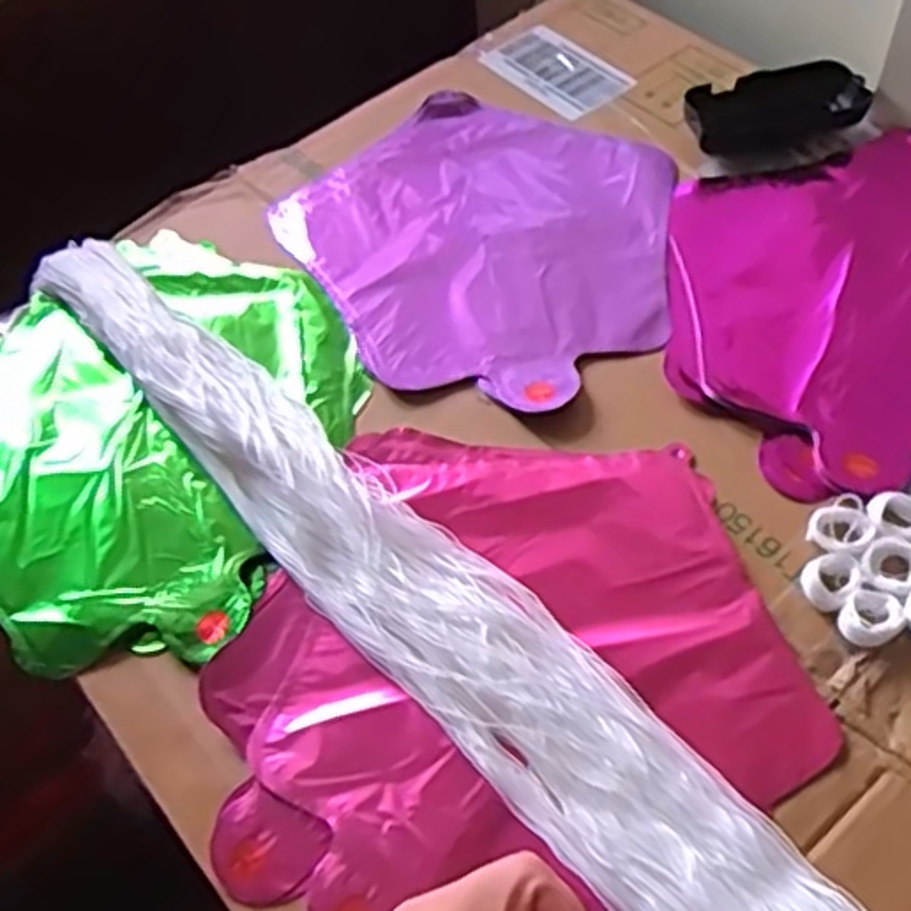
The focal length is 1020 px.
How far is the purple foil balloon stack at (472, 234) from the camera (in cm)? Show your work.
Edge pixels: (268, 221), (668, 221)
True span ≈ 23.9 cm
Span in the image = 668 - 268 = 400 px
Depth = focal length · true span / span in the image = 1020 · 23.9 / 400 = 60.9 cm
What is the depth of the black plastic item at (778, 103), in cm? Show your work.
Edge pixels: (689, 126), (870, 90)
True span ≈ 11.9 cm
Span in the image = √((870 - 689)² + (126 - 90)²) = 185 px
Depth = focal length · true span / span in the image = 1020 · 11.9 / 185 = 65.6 cm
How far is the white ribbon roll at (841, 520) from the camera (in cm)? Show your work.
Edge pixels: (806, 528), (876, 528)
True span ≈ 3.2 cm
Span in the image = 876 - 806 = 70 px
Depth = focal length · true span / span in the image = 1020 · 3.2 / 70 = 46.6 cm
